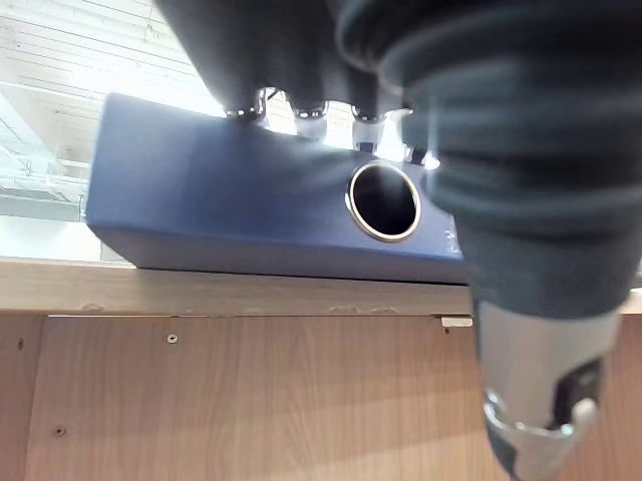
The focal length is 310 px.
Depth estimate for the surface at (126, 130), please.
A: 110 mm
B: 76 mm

B

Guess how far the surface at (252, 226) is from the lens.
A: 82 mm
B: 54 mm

A

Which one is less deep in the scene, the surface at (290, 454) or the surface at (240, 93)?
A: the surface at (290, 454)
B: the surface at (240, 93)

B

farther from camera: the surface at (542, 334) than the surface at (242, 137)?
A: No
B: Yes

A

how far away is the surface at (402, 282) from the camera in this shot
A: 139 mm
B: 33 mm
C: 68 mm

A

